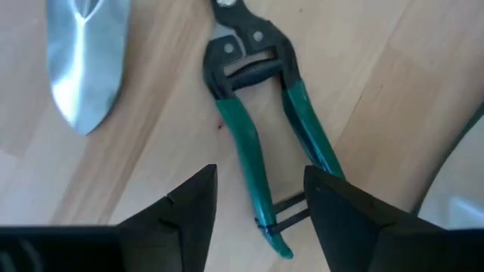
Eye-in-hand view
How much more must the gripper move forward for its fingers to be level with the trowel blade, in m?

0.012 metres more.

Check: the trowel blade lies to the left of the end effector?

yes

To aim at the trowel blade, must I shift up or down in what my camera sees?

Go up to aim at the trowel blade.

